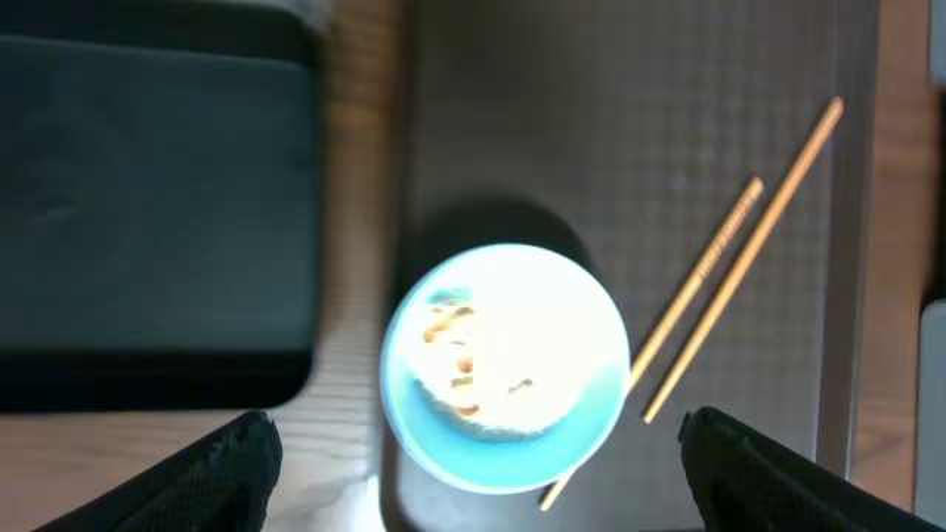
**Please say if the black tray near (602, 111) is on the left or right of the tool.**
right

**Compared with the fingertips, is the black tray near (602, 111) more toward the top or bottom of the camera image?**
top

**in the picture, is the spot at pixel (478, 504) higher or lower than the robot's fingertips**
lower

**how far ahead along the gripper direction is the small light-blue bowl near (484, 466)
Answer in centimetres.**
about 10.6 cm

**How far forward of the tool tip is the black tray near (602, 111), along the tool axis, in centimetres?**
about 22.7 cm

